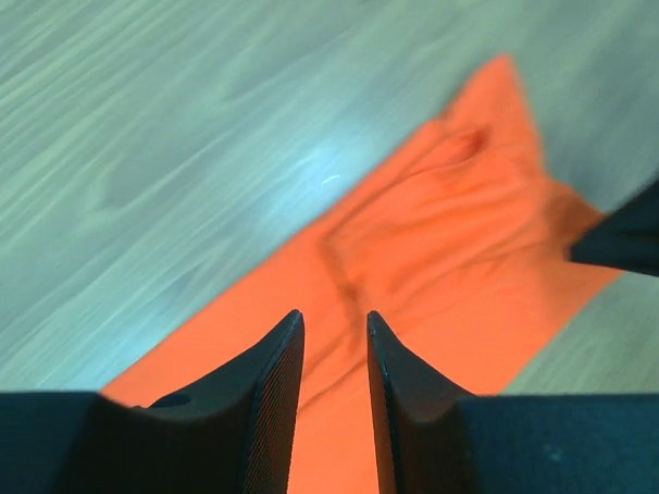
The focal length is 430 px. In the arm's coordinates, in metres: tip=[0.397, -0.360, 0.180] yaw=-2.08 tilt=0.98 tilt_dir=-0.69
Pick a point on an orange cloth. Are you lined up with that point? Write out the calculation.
Orange cloth: pixel (448, 242)
Spot straight below the gripper: (284, 310)
Gap right in the picture: about 0.119 m
Gap up in the picture: about 0.051 m
Picture right, in the arm's axes = (cos(yaw), sin(yaw)) = (cos(-2.08), sin(-2.08)) = (-0.487, -0.873)
Picture up, in the arm's axes = (-sin(yaw), cos(yaw)) = (0.873, -0.487)
Move = gap right * picture right + gap up * picture up = 0.119 * (-0.487, -0.873) + 0.051 * (0.873, -0.487) = (-0.013, -0.129) m
New position = tip + move = (0.397, -0.360) + (-0.013, -0.129) = (0.384, -0.489) m
Distance to move = sqrt((-0.013)^2 + (-0.129)^2) = 0.130 m
Lined up (within 0.02 m)? 0.130 >= 0.02, so no
